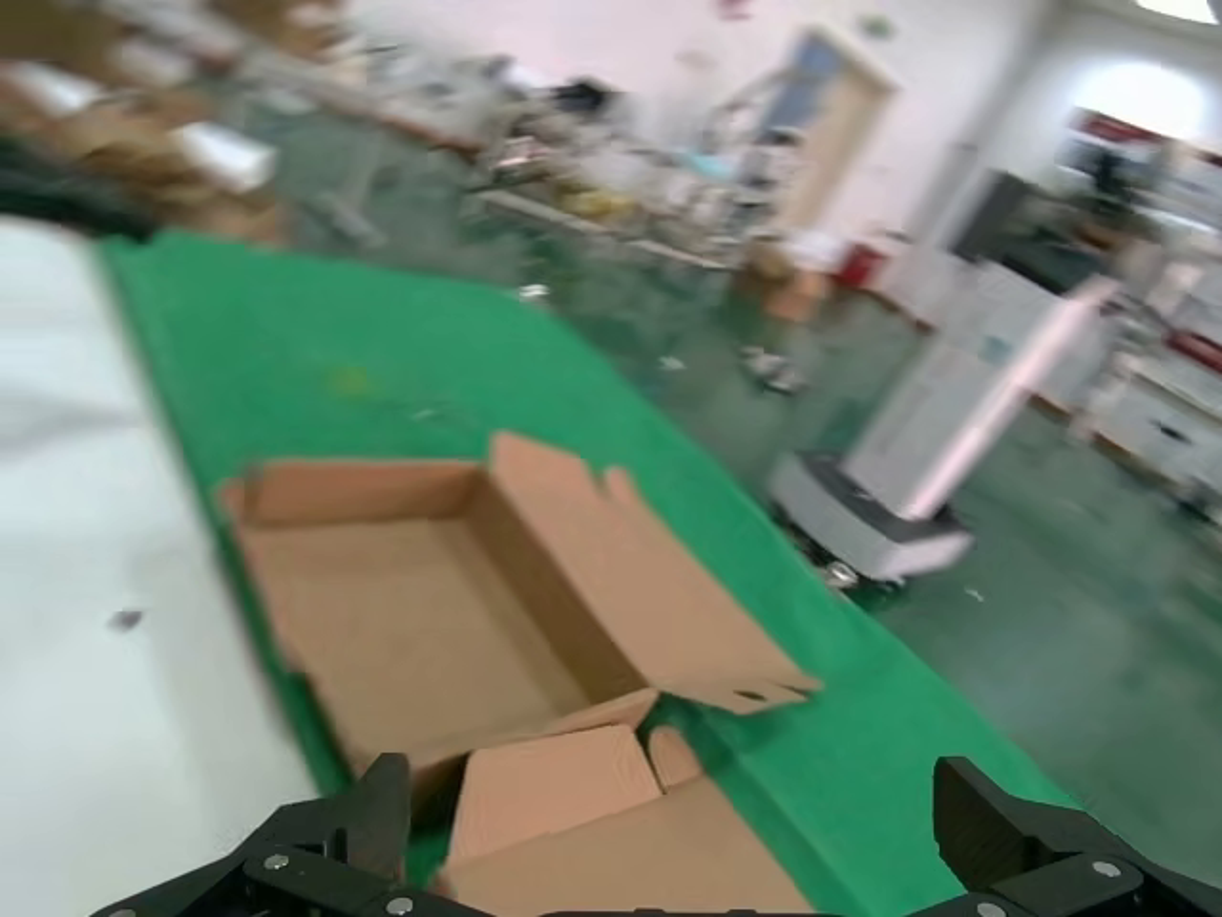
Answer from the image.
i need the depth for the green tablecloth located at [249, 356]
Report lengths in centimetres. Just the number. 68.6
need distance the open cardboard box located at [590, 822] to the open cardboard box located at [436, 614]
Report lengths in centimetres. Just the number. 18.2
